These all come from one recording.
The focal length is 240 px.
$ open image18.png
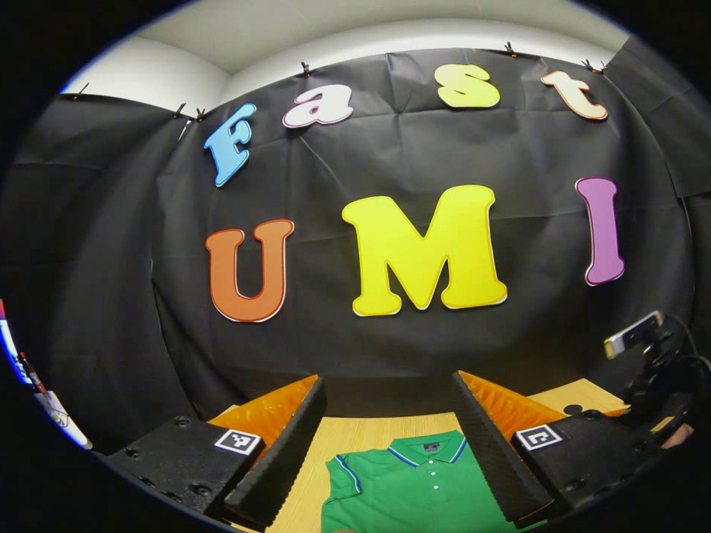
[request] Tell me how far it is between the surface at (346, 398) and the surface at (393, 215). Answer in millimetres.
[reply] 524
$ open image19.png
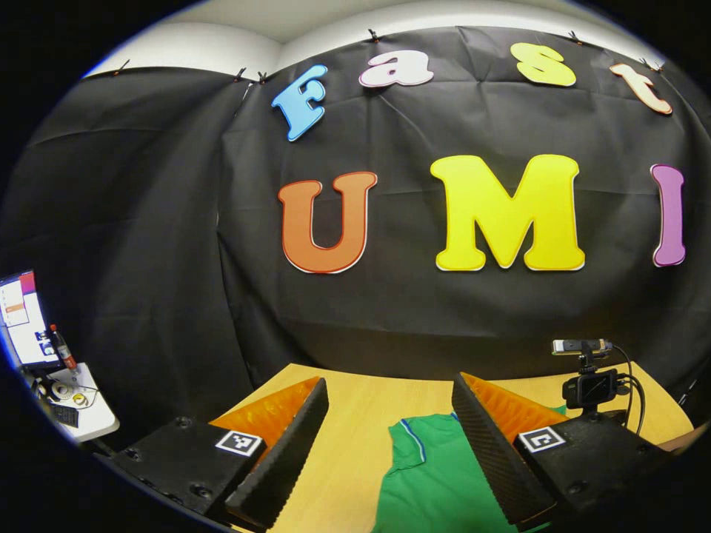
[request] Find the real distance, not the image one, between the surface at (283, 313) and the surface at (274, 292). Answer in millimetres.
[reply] 77
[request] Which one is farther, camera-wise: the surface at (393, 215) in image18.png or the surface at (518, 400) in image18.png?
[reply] surface at (393, 215) in image18.png
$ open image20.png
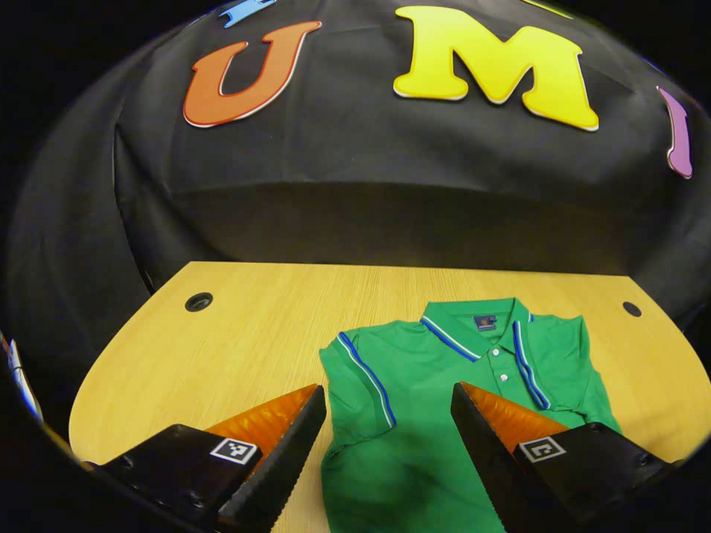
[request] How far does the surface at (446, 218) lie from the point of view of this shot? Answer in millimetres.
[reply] 350
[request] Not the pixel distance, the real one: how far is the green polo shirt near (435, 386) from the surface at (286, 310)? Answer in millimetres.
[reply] 243
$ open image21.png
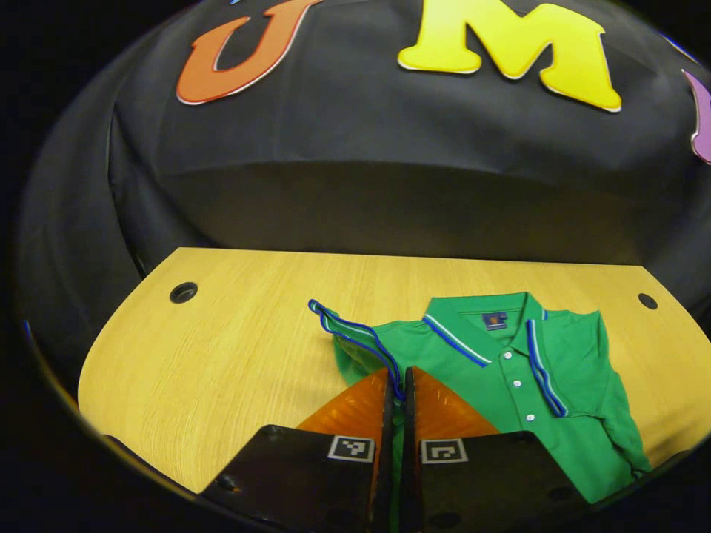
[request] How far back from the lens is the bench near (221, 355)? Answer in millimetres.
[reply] 221
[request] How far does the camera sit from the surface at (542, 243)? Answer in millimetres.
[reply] 310
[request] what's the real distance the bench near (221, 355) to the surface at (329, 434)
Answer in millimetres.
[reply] 214
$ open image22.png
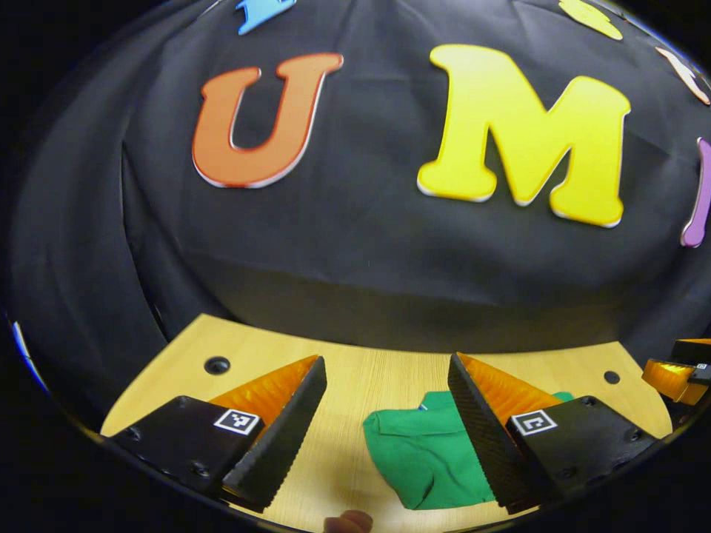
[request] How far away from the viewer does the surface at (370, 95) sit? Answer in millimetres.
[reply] 236
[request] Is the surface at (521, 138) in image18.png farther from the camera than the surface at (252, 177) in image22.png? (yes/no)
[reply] Yes.
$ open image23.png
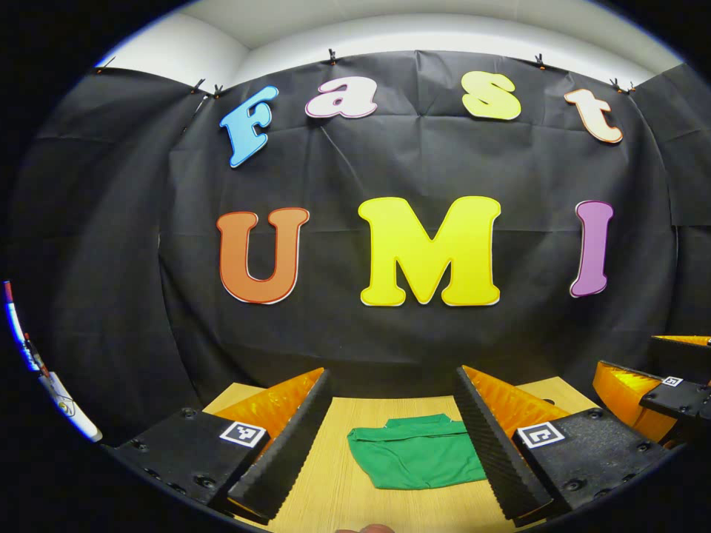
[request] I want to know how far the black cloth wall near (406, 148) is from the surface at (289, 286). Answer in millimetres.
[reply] 520
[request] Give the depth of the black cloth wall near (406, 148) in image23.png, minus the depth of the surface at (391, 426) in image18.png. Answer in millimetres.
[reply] 88
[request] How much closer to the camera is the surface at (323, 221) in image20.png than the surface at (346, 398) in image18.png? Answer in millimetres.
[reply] 128
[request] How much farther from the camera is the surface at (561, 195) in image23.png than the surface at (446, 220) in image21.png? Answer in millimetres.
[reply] 164
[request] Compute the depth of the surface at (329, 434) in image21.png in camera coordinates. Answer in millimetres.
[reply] 68
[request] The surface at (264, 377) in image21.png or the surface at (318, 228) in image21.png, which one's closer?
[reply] surface at (264, 377) in image21.png
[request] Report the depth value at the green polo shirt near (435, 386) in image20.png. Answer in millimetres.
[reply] 222
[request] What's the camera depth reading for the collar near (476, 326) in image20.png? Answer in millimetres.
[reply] 297
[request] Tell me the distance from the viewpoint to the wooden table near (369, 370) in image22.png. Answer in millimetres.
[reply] 378
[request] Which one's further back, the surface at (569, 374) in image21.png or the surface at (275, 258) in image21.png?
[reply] surface at (275, 258) in image21.png
